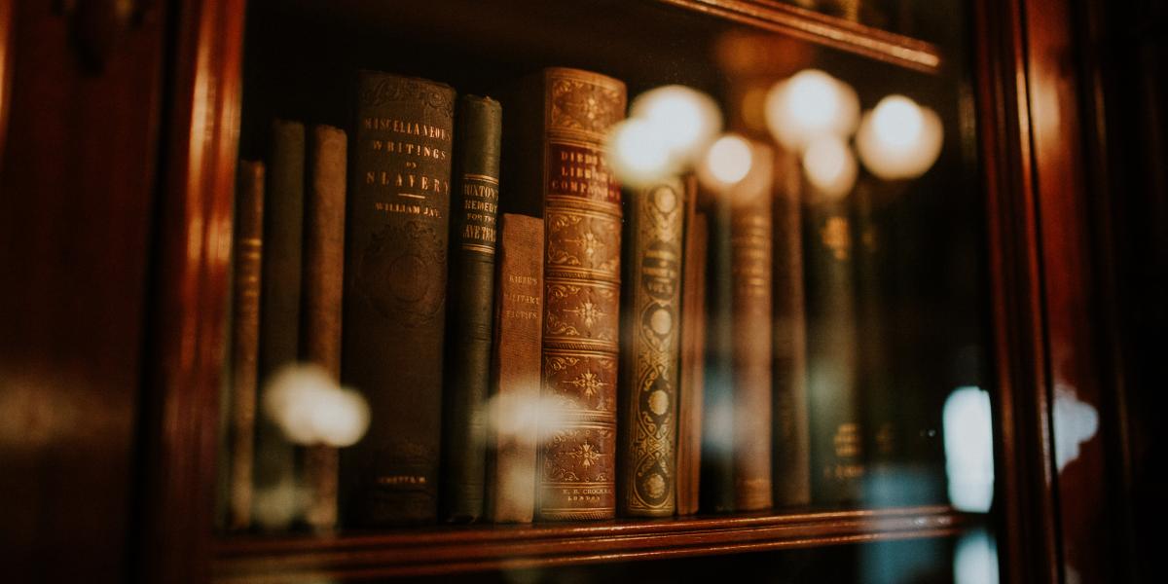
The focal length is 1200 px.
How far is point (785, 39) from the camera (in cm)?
64.2
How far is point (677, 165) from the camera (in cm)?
64.2
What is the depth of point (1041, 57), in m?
0.655
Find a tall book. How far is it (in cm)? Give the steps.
Location: (397, 296)
Edges: (390, 524), (404, 78)
Span in pixels = √((404 - 390)² + (524 - 78)²) = 446 px
Physical span ≈ 20.0 cm
Depth = focal length · physical span / span in pixels = 1200 · 20.0 / 446 = 53.8 cm
